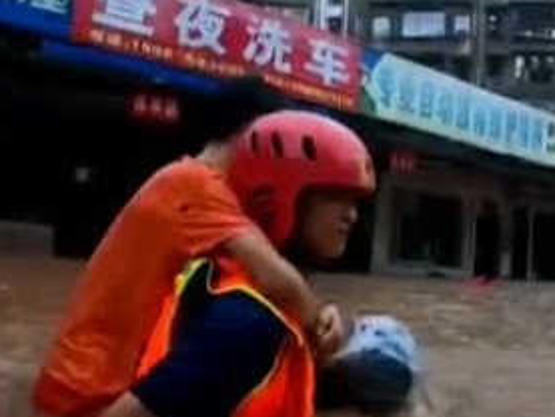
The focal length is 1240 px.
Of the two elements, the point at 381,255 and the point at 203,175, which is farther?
the point at 381,255

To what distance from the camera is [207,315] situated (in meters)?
2.16

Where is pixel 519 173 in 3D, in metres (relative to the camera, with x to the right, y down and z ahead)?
(4.09, -0.59, 21.00)

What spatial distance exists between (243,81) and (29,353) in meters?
2.07

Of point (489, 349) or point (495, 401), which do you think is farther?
point (489, 349)

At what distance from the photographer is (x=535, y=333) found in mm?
7328

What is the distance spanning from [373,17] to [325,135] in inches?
1869

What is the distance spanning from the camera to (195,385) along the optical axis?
216cm

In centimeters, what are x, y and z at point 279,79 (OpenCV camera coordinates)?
(2, -153, 1467)

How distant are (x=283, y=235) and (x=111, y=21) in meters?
10.8

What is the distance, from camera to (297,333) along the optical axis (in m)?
2.28

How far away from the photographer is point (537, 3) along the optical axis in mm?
47330

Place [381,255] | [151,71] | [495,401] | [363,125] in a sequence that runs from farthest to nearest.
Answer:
[381,255] > [363,125] > [151,71] > [495,401]

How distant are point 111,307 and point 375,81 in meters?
13.8

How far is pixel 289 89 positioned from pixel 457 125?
373cm

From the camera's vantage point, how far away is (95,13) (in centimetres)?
1265

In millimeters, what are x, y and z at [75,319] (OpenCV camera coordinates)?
(-393, 216, 2417)

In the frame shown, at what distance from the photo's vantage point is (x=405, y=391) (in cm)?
294

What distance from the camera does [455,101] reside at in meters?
17.6

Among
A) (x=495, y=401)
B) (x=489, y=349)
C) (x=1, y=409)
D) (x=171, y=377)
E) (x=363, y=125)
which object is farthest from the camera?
(x=363, y=125)

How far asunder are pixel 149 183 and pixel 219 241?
0.82ft

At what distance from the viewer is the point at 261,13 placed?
14.5 metres

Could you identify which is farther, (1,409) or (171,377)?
(1,409)
